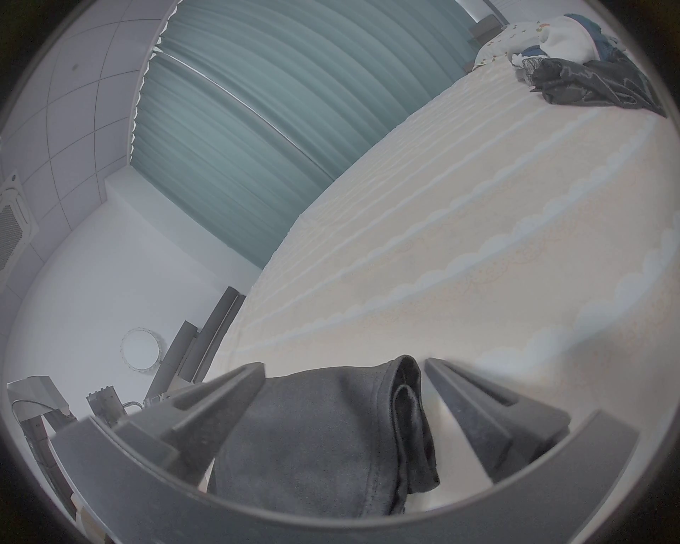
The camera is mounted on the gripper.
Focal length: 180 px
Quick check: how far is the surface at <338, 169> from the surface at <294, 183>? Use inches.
17.0in
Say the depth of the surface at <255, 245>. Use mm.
2177mm
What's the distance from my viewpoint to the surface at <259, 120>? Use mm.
1152mm
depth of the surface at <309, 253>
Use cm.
45.5cm
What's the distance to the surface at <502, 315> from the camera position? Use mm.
80mm
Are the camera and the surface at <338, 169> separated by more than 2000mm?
no
